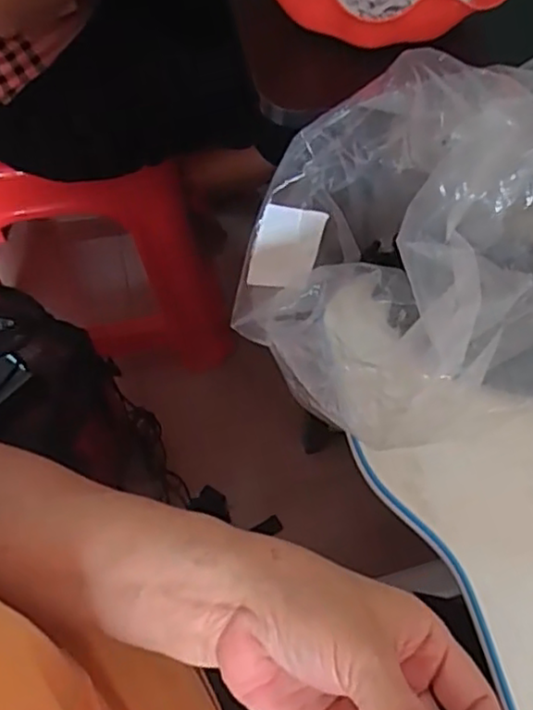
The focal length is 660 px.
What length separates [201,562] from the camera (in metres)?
0.290

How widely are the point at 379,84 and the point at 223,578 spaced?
31.6 centimetres

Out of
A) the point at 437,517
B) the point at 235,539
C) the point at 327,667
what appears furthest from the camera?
the point at 437,517

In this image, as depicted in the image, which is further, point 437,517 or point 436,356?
point 437,517

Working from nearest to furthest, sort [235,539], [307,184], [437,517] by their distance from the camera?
[235,539], [437,517], [307,184]

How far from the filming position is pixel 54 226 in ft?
4.327

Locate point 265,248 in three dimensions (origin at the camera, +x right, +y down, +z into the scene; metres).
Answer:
(0.000, -0.076, 0.465)

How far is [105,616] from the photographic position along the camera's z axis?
306mm

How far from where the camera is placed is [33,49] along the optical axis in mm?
698

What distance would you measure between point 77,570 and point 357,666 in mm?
132

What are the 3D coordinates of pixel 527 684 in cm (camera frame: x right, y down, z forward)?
(15.0, 18.7, 37.8)

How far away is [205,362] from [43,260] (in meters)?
0.377

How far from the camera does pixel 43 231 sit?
1329mm

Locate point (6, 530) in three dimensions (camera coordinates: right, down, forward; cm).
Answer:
(-11.7, 7.9, 32.2)

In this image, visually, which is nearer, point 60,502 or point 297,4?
point 60,502

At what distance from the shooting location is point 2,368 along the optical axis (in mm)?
777

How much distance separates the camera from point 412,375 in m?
0.364

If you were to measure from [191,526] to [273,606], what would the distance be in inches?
2.26

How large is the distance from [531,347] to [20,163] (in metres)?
0.610

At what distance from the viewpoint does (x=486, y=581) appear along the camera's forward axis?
40.5 cm

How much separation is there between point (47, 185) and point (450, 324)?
0.610m

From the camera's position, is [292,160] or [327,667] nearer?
[327,667]

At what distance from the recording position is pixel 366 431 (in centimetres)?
38.5
